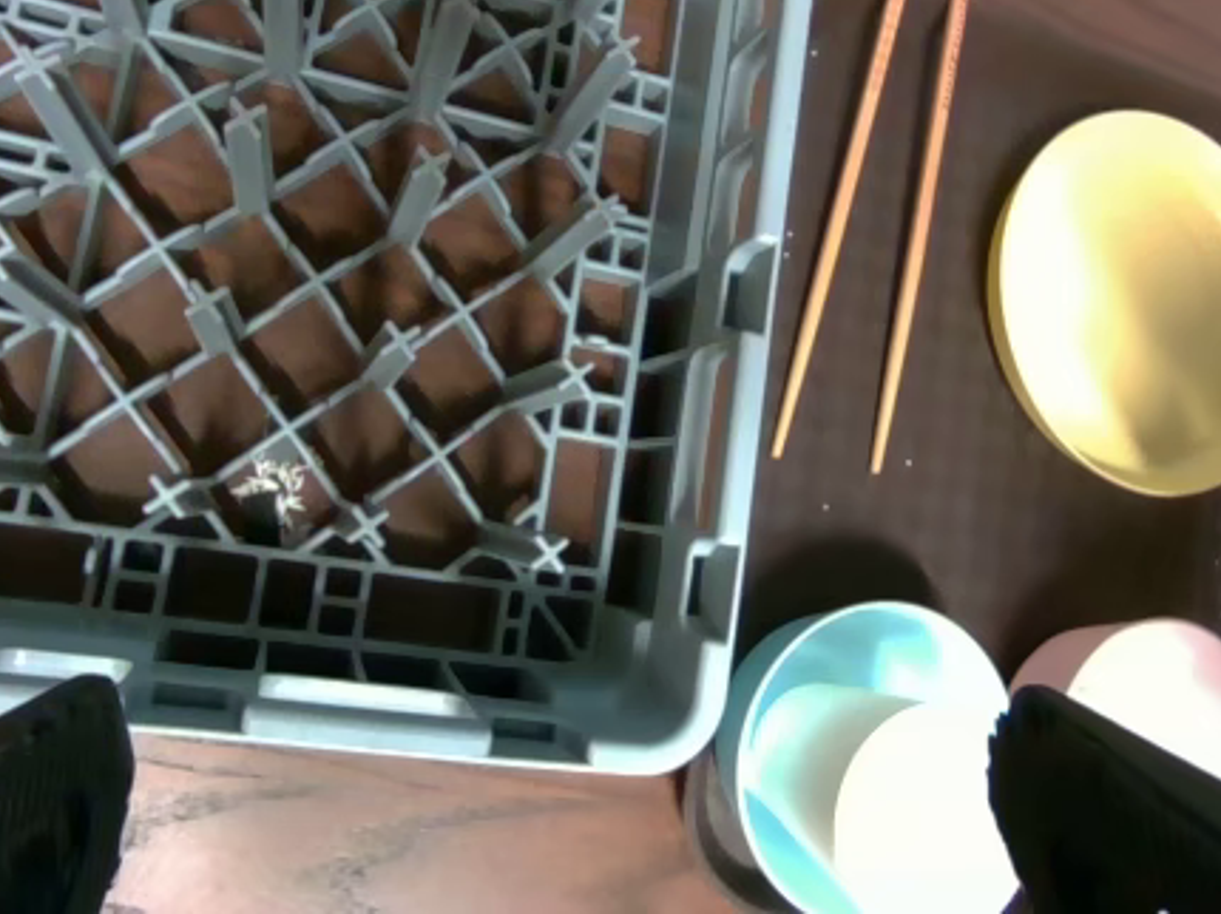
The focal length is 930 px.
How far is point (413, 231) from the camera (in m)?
0.337
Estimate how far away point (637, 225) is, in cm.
36.7
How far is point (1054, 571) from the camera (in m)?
0.428
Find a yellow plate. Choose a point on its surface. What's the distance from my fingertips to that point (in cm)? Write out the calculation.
Where the fingertips would meet: at (554, 731), depth ≈ 9.5 cm
Yellow plate: at (1140, 279), depth ≈ 45.0 cm
Forward = object depth - fingertip depth = 45.0 - 9.5 = 35.5 cm
Right of the fingertips ≈ 28.4 cm
Down from the fingertips ≈ -9.5 cm
Total distance = √(forward² + right² + down²) = √(35.5² + 28.4² + (-9.5)²) = 46.4 cm
